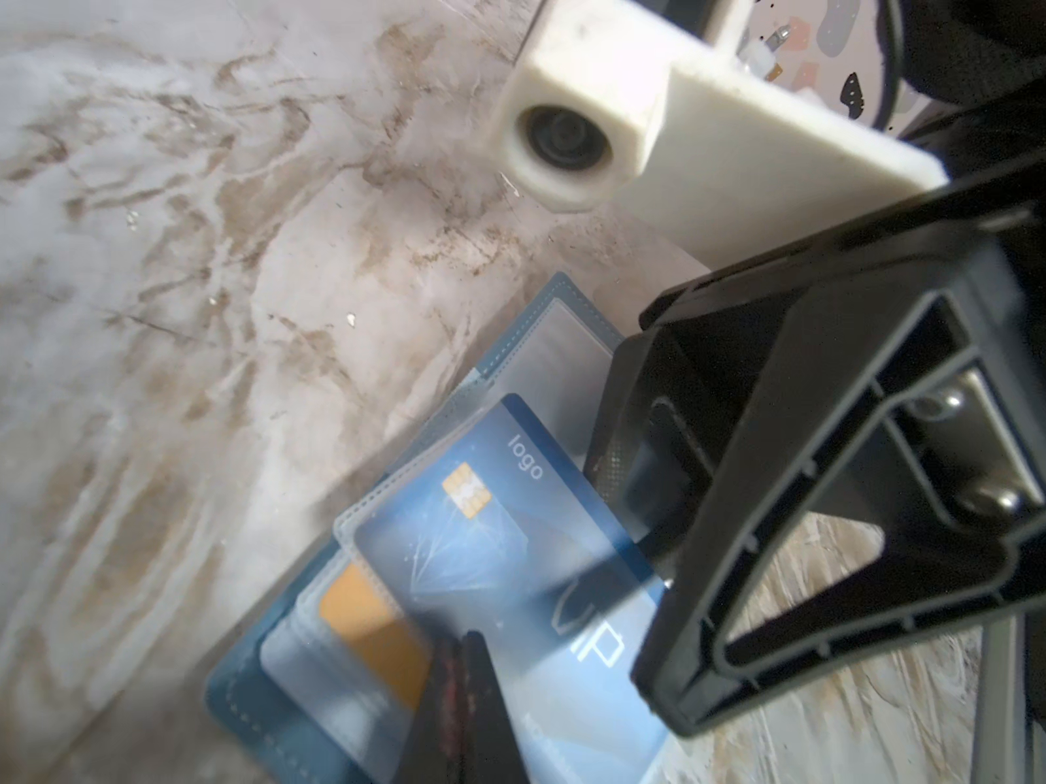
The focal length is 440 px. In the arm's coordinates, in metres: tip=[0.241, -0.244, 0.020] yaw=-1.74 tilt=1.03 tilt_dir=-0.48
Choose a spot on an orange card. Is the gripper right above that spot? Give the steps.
Orange card: pixel (374, 629)
Going straight down, the gripper lands at: (437, 657)
Error right in the image ≈ -0.019 m
Error up in the image ≈ 0.006 m
Image right, in the arm's axes = (cos(yaw), sin(yaw)) = (cos(-1.74), sin(-1.74)) = (-0.168, -0.986)
Image up, in the arm's axes = (-sin(yaw), cos(yaw)) = (0.986, -0.168)
Move = error right * image right + error up * image up = -0.019 * (-0.168, -0.986) + 0.006 * (0.986, -0.168) = (0.009, 0.018) m
New position = tip + move = (0.241, -0.244) + (0.009, 0.018) = (0.250, -0.226) m
Length of the move = sqrt(0.009^2 + 0.018^2) = 0.02012 m
Lined up (within 0.02 m)? 0.02012 >= 0.02, so no
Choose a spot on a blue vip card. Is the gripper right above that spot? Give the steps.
Blue vip card: pixel (491, 543)
Going straight down, the gripper lands at: (437, 657)
Error right in the image ≈ 0.004 m
Error up in the image ≈ 0.022 m
Image right, in the arm's axes = (cos(yaw), sin(yaw)) = (cos(-1.74), sin(-1.74)) = (-0.168, -0.986)
Image up, in the arm's axes = (-sin(yaw), cos(yaw)) = (0.986, -0.168)
Move = error right * image right + error up * image up = 0.004 * (-0.168, -0.986) + 0.022 * (0.986, -0.168) = (0.021, -0.008) m
New position = tip + move = (0.241, -0.244) + (0.021, -0.008) = (0.262, -0.252) m
Length of the move = sqrt(0.021^2 + (-0.008)^2) = 0.022 m
Lined up (within 0.02 m)? 0.022 >= 0.02, so no
